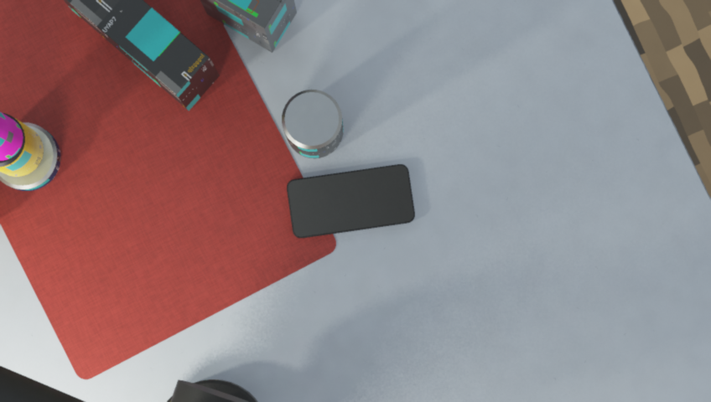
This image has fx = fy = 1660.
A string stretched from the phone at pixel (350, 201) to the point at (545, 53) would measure 1.0 ft.
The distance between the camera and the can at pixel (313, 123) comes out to 6.6 ft.
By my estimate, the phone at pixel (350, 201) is 7.0 ft from the camera.
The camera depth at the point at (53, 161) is 6.9 ft.
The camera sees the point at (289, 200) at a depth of 7.0 ft.
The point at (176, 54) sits 6.6 ft from the camera.
